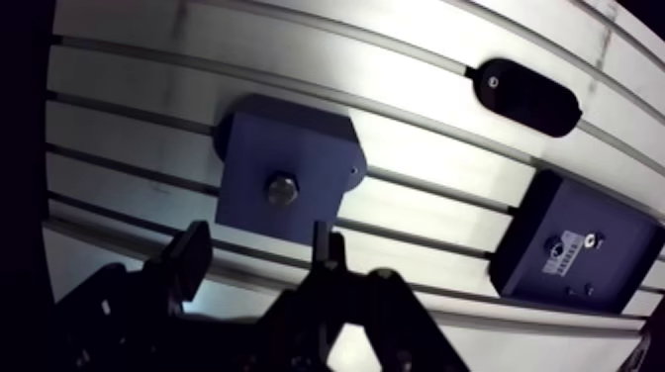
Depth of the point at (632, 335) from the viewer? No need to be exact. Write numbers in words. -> Forty centimetres
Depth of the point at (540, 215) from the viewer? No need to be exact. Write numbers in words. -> Twenty-nine centimetres
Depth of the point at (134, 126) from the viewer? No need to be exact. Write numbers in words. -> Twenty-eight centimetres
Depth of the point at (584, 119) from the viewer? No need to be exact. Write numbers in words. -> Twenty-eight centimetres
